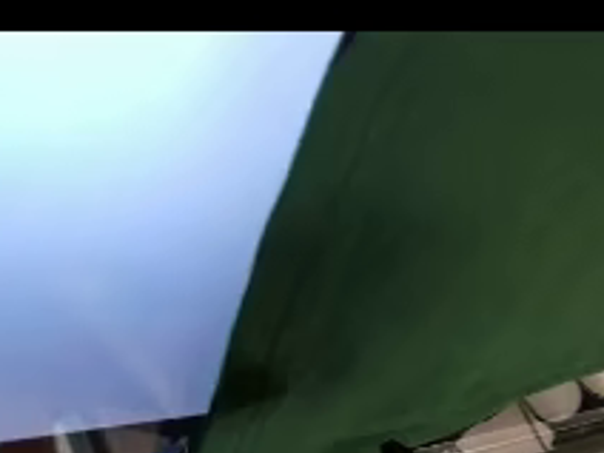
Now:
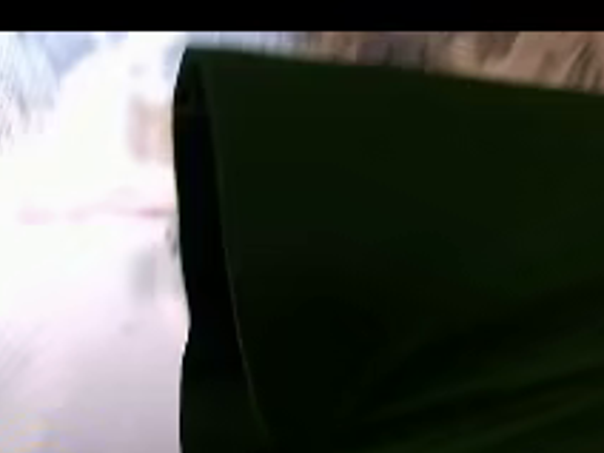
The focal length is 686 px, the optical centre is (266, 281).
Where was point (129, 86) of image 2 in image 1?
out of view
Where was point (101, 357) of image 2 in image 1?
out of view
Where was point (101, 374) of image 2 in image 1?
out of view
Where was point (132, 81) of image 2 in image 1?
out of view
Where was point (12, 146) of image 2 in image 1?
out of view
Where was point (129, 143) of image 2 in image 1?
out of view
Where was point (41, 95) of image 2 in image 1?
out of view
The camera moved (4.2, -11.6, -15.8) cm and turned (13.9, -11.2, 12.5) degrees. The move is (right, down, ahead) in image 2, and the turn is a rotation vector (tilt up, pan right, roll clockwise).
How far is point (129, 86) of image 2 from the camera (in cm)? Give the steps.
Match in image 1: out of view, so can't triangulate
Estimated depth: about 20.4 cm
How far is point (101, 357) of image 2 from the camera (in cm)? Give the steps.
Match in image 1: out of view, so can't triangulate
Estimated depth: about 23.8 cm
